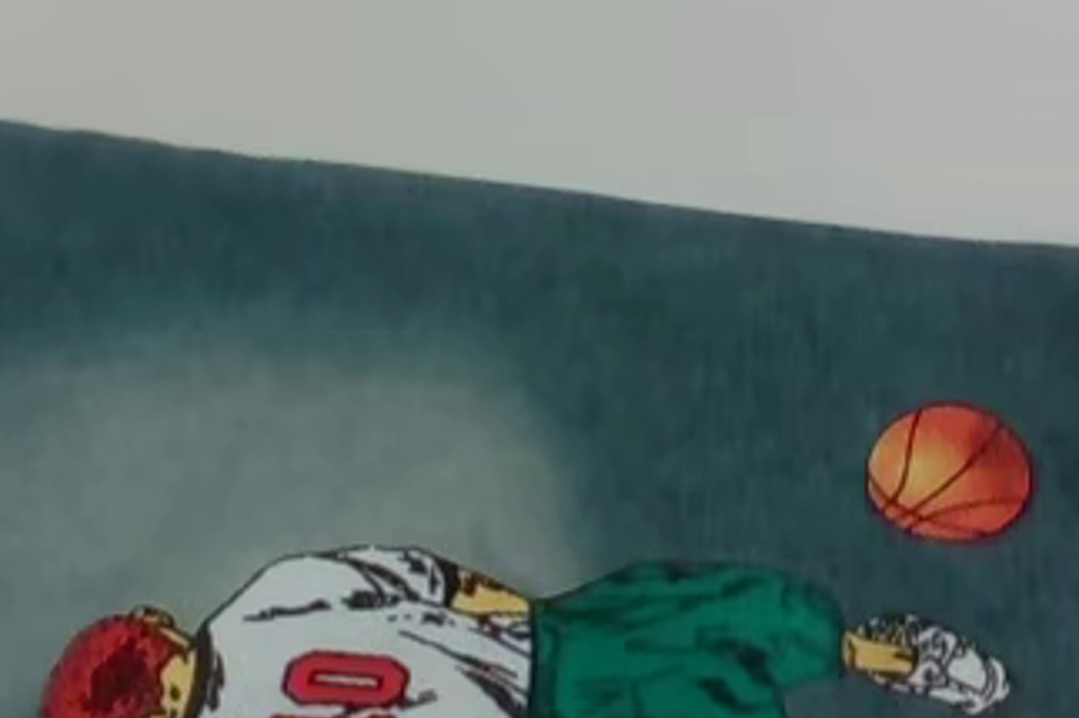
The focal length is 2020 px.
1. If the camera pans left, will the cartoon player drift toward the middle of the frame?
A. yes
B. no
A. yes
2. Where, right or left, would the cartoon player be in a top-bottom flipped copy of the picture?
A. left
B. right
A. left
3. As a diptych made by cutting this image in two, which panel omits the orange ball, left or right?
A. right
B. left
B. left
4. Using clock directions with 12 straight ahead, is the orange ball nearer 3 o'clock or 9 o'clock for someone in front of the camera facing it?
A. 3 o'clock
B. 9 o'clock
B. 9 o'clock
